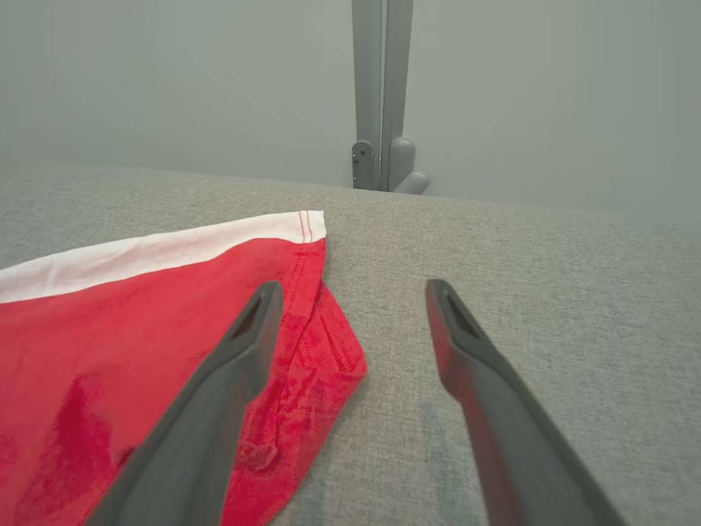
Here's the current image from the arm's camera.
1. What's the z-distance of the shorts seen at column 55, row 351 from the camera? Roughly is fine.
Maybe 179 millimetres.
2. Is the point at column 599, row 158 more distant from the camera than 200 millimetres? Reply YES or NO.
YES
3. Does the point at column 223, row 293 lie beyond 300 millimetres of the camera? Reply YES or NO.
NO
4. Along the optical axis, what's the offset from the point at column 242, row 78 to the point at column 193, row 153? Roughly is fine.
The point at column 193, row 153 sits 107 millimetres further back.
